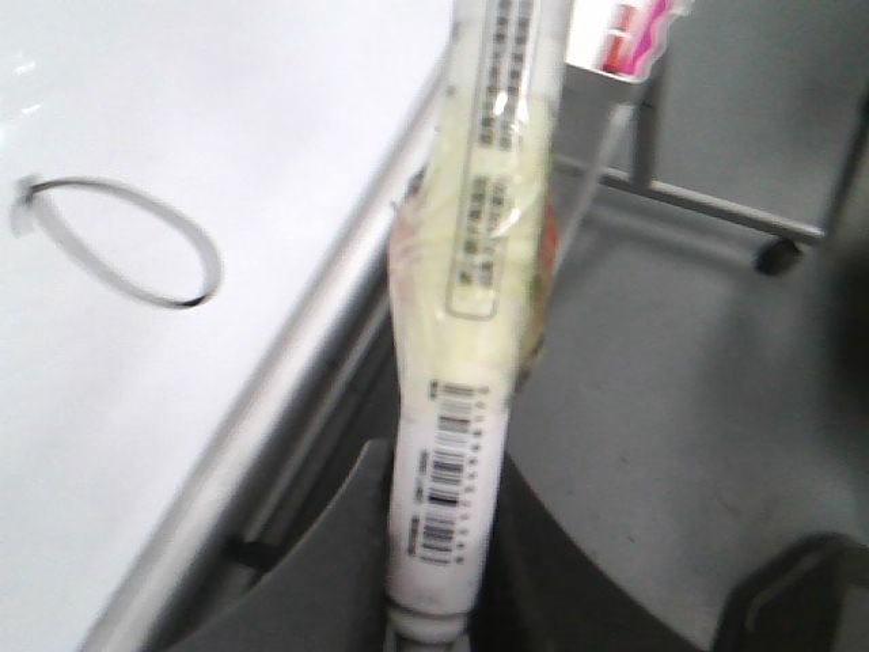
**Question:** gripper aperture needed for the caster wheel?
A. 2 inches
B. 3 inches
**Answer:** A

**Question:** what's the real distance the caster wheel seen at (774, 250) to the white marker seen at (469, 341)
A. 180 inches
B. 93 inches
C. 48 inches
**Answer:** C

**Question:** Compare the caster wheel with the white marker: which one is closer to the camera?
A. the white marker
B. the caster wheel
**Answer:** A

